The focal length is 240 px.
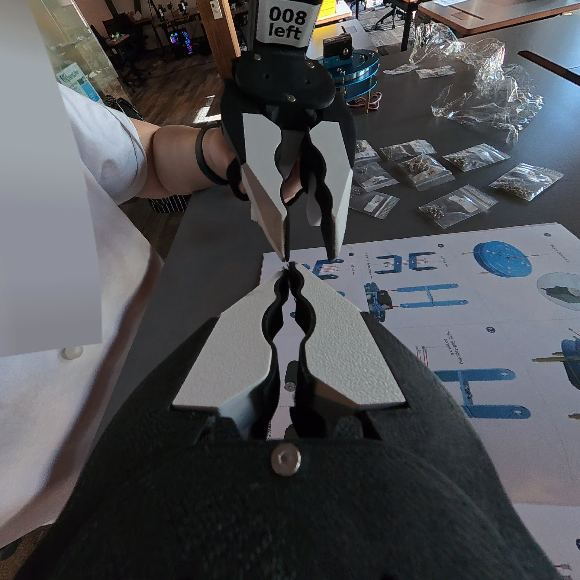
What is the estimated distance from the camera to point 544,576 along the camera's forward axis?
0.130ft

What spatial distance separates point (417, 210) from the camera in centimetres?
27.1

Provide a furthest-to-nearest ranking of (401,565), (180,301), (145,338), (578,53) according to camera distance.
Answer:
(578,53), (180,301), (145,338), (401,565)

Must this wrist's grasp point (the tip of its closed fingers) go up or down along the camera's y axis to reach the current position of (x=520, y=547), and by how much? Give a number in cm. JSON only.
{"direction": "down", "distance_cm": 5.8}

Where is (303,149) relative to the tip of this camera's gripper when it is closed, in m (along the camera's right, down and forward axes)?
(0.011, -0.090, 0.025)

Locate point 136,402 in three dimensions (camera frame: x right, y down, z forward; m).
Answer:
(-0.041, 0.030, 0.065)

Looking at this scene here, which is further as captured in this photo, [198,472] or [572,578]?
[572,578]

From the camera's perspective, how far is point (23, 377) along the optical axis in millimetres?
185

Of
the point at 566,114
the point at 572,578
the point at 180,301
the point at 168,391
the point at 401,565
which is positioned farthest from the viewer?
the point at 566,114

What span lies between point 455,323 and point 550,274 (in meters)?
0.094

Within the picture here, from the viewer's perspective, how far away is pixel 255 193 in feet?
0.487

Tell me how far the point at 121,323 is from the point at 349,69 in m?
0.454

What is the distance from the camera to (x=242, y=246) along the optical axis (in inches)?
11.33

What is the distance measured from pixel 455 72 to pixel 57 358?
727mm

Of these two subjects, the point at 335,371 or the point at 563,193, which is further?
the point at 563,193

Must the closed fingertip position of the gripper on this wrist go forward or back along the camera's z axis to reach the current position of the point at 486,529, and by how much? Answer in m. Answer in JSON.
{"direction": "back", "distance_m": 0.112}

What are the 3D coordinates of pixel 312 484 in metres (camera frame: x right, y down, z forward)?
(0.004, 0.037, 0.047)

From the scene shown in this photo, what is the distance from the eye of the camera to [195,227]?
1.058 feet

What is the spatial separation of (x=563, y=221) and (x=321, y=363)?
0.999 ft

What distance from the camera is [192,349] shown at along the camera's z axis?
81mm

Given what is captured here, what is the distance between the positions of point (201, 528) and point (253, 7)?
249mm

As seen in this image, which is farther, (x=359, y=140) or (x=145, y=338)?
(x=359, y=140)

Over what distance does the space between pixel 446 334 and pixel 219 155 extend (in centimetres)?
27.6

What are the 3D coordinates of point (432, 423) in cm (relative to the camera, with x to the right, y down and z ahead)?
(3.5, 3.3, 6.0)

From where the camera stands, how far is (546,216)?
9.28 inches

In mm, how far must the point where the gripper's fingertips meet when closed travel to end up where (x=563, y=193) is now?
309

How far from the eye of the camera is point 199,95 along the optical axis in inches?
178.44
